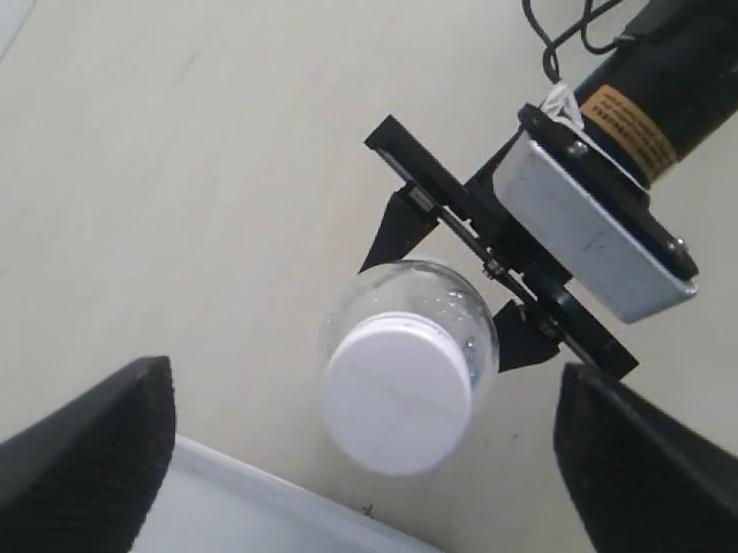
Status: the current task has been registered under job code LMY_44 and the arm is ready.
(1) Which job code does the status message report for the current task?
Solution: The status message reports the job code LMY_44.
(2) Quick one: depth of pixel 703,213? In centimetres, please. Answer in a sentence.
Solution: The depth is 41.8 centimeters.
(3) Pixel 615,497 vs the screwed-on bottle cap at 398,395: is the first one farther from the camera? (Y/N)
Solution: N
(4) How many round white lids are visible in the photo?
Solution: There is one round white lid visible.
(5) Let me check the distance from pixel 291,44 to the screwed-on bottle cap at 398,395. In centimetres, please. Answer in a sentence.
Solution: The distance is about 36.5 centimeters.
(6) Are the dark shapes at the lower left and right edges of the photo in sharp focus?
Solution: No, the dark shapes at the lower left and right edges are blurred.
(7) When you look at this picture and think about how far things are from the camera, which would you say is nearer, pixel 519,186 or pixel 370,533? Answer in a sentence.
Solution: It looks like pixel 519,186 is nearer.
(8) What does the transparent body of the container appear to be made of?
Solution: It appears to be made of clear plastic or glass.
